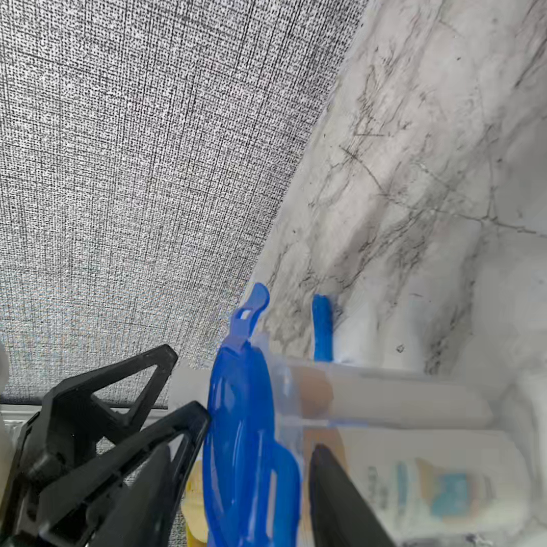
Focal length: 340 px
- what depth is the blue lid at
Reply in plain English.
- About 11.5 cm.
